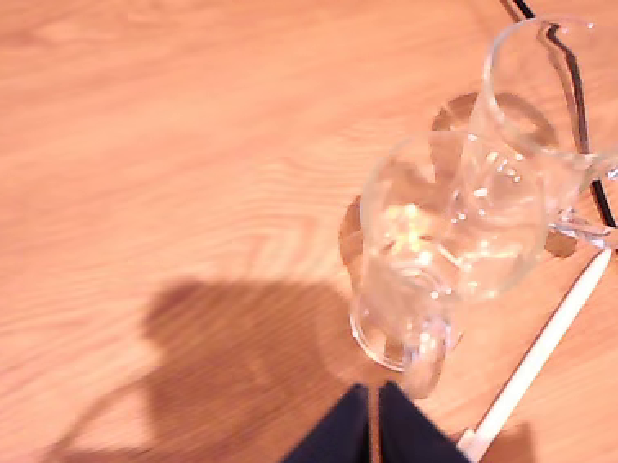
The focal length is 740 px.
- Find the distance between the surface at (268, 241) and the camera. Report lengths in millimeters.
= 361
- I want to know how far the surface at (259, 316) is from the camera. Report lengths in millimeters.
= 344
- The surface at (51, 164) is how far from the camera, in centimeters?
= 37.6
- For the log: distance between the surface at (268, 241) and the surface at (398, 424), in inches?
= 9.9
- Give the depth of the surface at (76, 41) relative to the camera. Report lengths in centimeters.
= 40.7
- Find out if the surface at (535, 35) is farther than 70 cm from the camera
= No.
